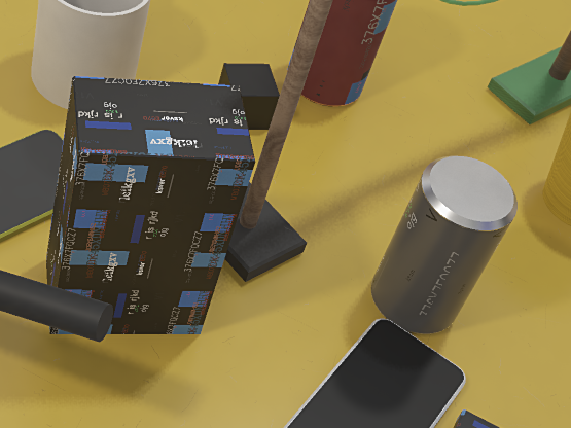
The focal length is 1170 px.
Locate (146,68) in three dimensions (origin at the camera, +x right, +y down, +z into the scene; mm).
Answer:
(-114, -119, 952)

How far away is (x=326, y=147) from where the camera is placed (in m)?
0.94

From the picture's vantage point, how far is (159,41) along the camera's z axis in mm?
978

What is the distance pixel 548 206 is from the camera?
95.4 cm

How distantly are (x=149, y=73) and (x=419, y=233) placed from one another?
0.970 feet

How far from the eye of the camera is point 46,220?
32.28 inches

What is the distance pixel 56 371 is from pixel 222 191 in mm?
169

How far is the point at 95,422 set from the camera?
722 millimetres

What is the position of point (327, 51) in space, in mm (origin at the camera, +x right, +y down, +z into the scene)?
(34, -129, 930)

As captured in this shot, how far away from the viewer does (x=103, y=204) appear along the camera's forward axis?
66.9cm

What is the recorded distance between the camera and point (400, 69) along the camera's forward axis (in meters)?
1.03

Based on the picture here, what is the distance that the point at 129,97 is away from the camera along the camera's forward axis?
674 millimetres

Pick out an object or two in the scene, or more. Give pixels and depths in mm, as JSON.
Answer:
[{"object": "box", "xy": [148, 199], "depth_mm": 673}, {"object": "mug", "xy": [85, 32], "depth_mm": 842}]

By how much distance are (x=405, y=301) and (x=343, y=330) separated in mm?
49
